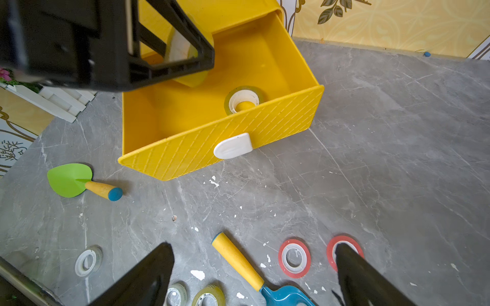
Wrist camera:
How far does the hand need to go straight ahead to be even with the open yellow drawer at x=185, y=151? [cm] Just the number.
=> 7.8
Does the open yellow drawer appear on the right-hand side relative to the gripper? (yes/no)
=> No
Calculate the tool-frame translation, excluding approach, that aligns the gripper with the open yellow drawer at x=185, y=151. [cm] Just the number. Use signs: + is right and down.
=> -6.0, -2.0
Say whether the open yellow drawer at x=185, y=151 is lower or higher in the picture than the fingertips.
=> Higher
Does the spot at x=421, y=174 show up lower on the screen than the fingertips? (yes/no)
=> No
